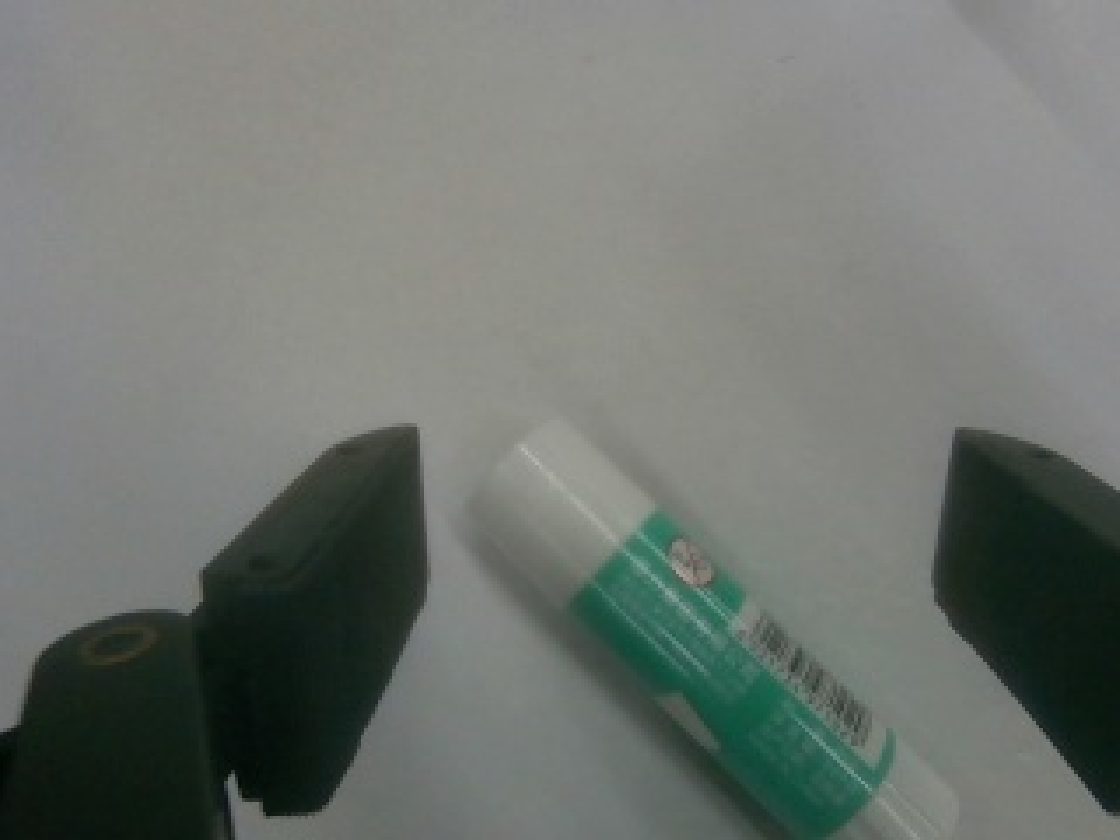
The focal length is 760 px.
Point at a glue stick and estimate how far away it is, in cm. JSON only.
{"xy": [572, 523], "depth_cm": 12.9}
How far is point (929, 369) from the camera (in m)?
0.171
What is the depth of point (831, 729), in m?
0.123
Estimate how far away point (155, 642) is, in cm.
6.2
